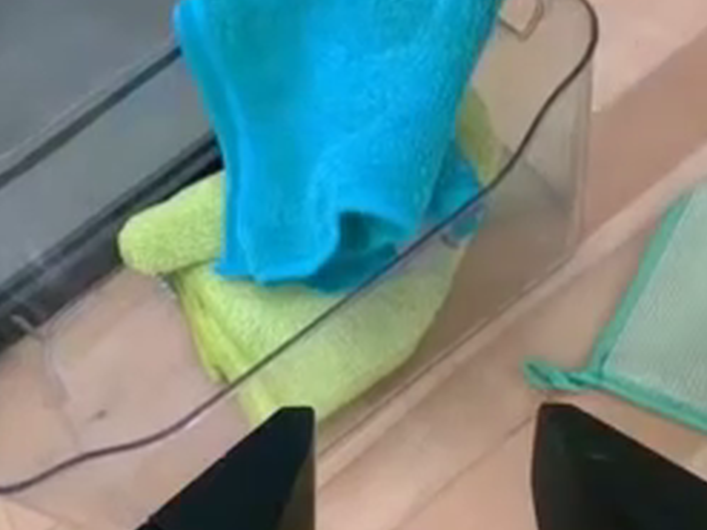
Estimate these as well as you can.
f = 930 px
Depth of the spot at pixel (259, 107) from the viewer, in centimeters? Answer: About 36.3 centimeters from the camera.
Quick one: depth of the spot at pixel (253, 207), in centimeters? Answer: It's about 36.2 centimeters away.
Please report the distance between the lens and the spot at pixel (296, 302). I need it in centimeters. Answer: Somewhere near 36.7 centimeters.
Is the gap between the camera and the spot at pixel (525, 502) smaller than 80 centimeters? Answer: Yes.
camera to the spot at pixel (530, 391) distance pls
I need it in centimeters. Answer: The camera is 35.2 centimeters from the spot at pixel (530, 391).
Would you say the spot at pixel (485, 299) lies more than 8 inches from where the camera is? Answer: Yes.
